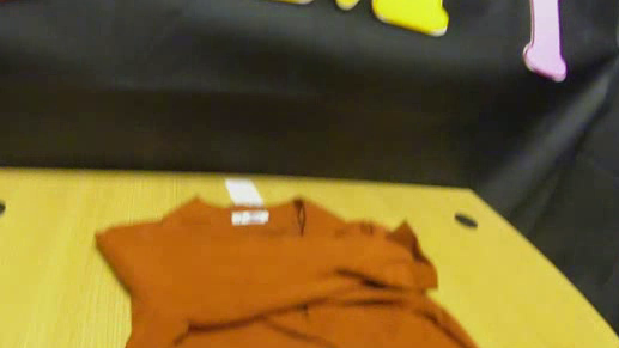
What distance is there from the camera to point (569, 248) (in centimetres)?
84.1

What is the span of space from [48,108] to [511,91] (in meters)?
0.80

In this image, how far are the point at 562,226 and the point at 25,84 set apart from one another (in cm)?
120.0

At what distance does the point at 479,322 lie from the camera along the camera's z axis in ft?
1.31

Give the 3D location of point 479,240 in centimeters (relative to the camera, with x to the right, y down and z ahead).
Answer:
(29.5, 11.9, 60.4)

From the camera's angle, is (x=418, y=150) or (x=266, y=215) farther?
(x=418, y=150)

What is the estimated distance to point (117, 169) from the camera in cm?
55.1

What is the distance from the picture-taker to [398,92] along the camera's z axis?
60.1cm

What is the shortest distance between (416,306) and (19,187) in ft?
1.91

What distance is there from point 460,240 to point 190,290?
44.6 cm

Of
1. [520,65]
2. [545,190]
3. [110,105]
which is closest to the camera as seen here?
[110,105]

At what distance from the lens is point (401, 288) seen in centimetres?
39.8

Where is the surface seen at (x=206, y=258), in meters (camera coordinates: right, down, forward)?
(-0.106, 0.100, 0.378)

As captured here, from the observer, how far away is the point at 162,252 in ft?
1.21

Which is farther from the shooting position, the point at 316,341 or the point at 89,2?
the point at 89,2

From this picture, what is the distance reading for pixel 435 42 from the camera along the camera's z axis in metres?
0.57

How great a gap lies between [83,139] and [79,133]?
0.01 meters

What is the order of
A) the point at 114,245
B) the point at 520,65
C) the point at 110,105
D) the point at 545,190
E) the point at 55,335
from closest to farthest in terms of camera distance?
the point at 55,335
the point at 114,245
the point at 110,105
the point at 520,65
the point at 545,190

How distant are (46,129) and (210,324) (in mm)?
415

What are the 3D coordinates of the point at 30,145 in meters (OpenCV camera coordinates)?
(-0.421, -0.066, 0.474)

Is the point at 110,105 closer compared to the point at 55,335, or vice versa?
the point at 55,335

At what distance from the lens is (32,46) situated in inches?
15.02

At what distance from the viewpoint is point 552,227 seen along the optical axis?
35.26 inches
